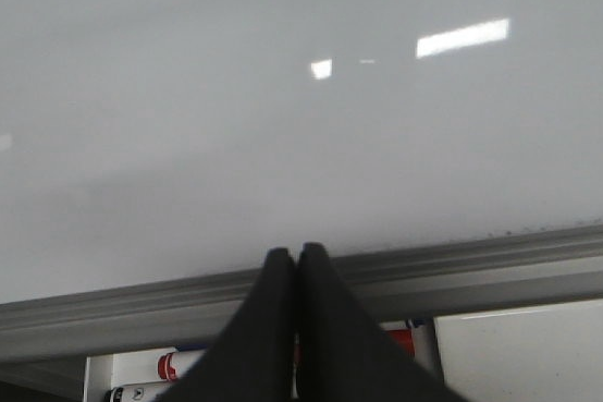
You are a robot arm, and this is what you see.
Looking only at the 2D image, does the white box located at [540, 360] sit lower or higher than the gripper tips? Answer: lower
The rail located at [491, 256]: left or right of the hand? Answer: right
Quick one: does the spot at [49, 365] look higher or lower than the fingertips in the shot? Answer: lower
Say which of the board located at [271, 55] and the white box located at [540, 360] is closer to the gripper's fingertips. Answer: board
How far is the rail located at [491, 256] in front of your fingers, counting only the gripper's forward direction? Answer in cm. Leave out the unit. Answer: 2.7
